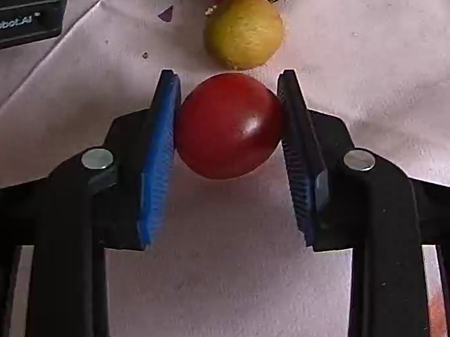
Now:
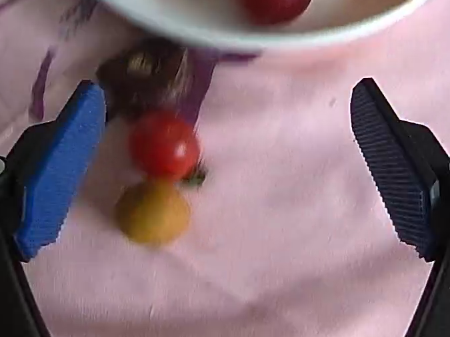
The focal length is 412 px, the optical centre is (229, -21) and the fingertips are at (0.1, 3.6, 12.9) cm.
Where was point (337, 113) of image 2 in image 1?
out of view
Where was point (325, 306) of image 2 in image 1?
[445, 111]
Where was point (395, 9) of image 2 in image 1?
out of view
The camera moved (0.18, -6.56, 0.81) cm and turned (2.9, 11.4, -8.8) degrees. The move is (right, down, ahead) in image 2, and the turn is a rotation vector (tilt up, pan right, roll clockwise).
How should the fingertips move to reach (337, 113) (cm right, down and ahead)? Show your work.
Match in image 1: out of view, so can't triangulate
Depth ≈ 17.7 cm
Right of the camera ≈ 4.9 cm
Down from the camera ≈ 6.1 cm
Offset = (right, down, depth) - fingertips = (4.9, 6.1, 17.7) - (0.1, 3.6, 12.9) = (4.8, 2.5, 4.8) cm
Between the fingers? no
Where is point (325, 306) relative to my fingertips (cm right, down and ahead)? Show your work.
Match in image 1: (445, 111)
Lens distortion: too large to triangulate
Depth ≈ 11.6 cm
Right of the camera ≈ 3.6 cm
Down from the camera ≈ 12.4 cm
Offset = (right, down, depth) - fingertips = (3.6, 12.4, 11.6) - (0.1, 3.6, 12.9) = (3.5, 8.8, -1.3) cm
Between the fingers? no
